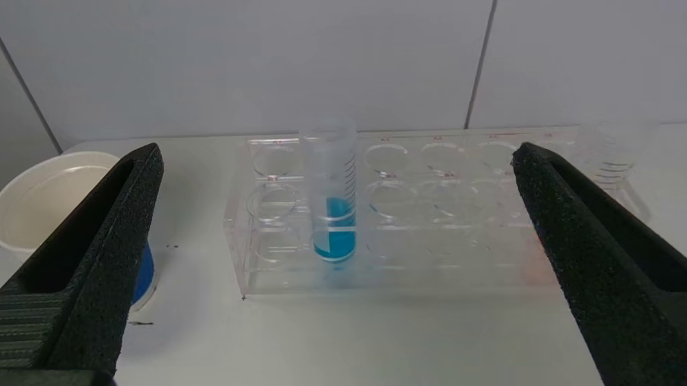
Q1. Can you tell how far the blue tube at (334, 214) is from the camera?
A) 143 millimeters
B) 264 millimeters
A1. B) 264 millimeters

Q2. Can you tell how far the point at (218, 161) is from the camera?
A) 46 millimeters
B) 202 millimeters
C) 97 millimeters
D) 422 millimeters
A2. D) 422 millimeters

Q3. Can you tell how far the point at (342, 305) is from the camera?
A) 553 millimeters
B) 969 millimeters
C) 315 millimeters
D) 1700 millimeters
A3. C) 315 millimeters

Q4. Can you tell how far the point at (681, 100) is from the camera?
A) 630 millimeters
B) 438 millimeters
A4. B) 438 millimeters

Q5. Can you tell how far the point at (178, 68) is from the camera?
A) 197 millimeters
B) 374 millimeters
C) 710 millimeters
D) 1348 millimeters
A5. B) 374 millimeters

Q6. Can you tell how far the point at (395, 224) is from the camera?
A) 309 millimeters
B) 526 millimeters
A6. A) 309 millimeters

